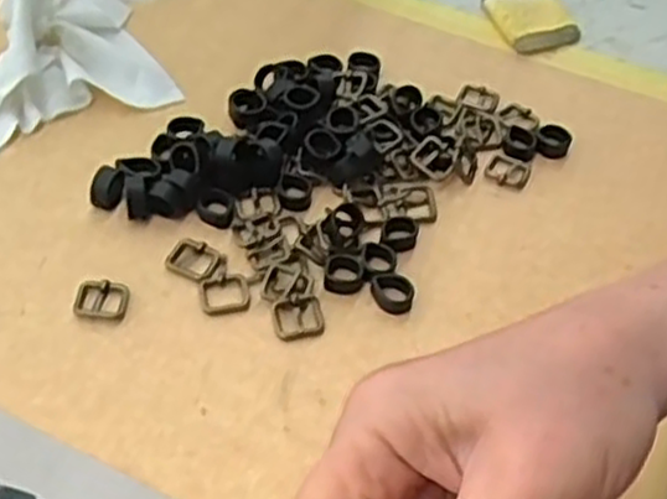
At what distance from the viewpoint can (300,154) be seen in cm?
45.0

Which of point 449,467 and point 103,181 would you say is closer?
point 449,467

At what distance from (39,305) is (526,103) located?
0.288 metres

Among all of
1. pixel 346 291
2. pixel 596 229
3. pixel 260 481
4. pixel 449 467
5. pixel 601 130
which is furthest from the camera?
pixel 601 130

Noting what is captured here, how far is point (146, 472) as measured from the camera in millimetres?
342

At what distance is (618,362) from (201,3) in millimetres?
392

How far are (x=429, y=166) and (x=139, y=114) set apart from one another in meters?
0.158

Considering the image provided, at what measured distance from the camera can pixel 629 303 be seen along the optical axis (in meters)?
0.248

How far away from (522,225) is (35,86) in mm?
262

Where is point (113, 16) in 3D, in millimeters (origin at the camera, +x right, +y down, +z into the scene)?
(-127, -135, 512)

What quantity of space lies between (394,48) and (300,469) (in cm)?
28.8

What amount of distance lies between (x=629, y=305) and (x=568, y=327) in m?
0.023

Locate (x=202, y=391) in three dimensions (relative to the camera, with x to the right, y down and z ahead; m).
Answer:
(-0.056, 0.061, 0.366)

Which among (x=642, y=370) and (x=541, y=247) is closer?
(x=642, y=370)

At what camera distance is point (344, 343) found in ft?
1.265

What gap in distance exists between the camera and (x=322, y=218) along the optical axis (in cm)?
42.8

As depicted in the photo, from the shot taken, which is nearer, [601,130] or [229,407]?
[229,407]

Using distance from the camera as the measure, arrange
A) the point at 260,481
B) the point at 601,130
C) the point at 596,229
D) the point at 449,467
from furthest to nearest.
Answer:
1. the point at 601,130
2. the point at 596,229
3. the point at 260,481
4. the point at 449,467

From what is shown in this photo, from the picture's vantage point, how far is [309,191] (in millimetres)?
439

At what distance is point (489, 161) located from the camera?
47.0 cm

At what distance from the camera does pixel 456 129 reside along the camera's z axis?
0.482 metres

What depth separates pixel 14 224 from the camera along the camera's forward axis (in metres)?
0.416

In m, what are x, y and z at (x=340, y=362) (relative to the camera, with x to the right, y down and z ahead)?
(0.003, 0.050, 0.379)
